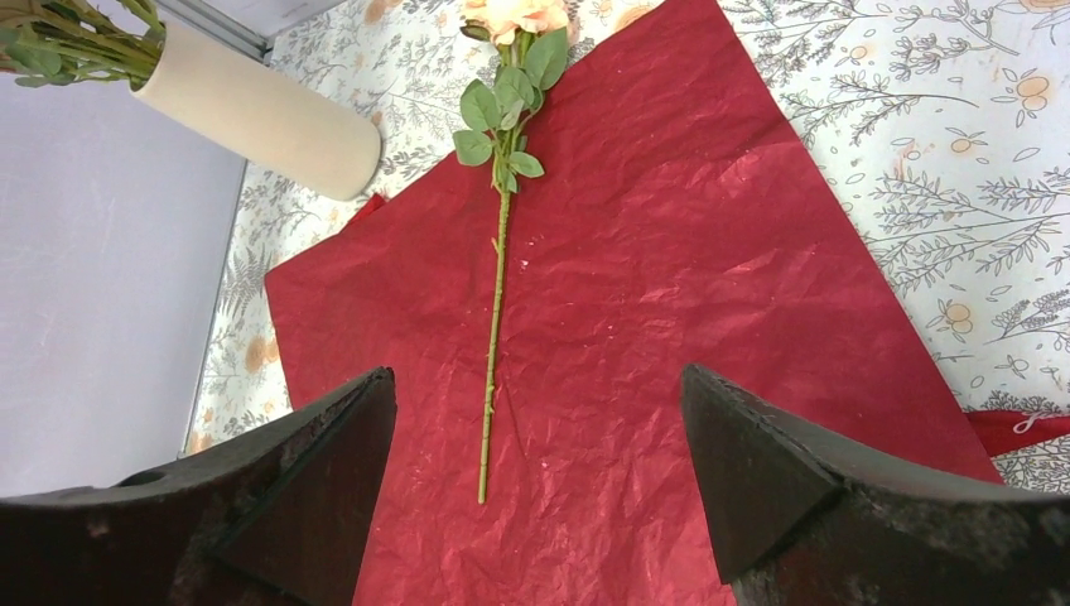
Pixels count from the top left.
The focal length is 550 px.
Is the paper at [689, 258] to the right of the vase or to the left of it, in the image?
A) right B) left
A
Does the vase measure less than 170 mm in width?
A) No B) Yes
B
